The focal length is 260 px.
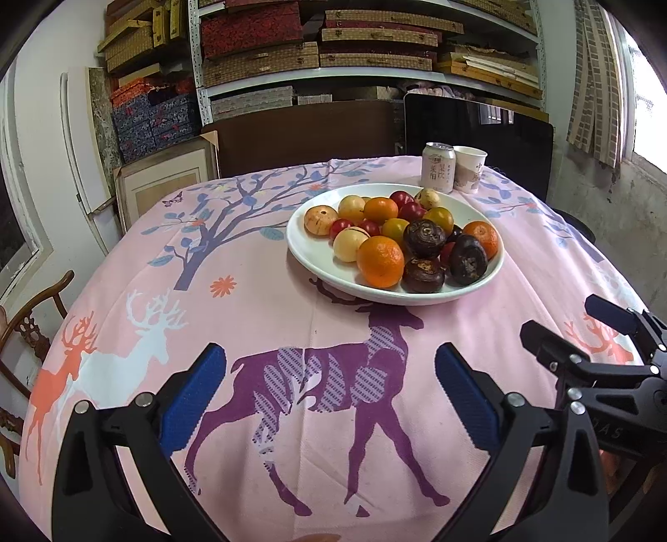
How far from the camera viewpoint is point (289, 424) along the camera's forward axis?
0.156m

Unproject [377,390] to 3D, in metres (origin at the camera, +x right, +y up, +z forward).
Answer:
(0.035, -0.085, 0.172)

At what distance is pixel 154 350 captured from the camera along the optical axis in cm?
20.3

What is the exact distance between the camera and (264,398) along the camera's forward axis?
0.171 meters

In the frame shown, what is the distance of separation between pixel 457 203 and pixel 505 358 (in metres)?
0.240

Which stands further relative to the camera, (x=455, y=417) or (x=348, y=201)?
(x=348, y=201)

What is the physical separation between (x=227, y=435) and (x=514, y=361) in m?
0.237

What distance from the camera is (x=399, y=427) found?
0.484ft

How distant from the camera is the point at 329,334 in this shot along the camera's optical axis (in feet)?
0.703

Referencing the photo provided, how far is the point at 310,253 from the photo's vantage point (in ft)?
0.936

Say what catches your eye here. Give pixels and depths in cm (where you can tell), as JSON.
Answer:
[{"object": "white bowl", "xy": [316, 254], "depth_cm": 28.9}, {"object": "mixed fruits", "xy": [399, 237]}]

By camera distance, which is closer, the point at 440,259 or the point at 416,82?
the point at 440,259

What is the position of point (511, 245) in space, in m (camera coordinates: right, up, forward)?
(0.253, 0.040, 0.290)

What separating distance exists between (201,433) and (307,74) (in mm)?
1245

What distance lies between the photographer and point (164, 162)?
3.187ft

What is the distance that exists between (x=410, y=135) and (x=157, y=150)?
4.192ft

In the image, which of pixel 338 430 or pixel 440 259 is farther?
pixel 440 259

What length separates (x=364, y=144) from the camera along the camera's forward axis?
3.520 feet
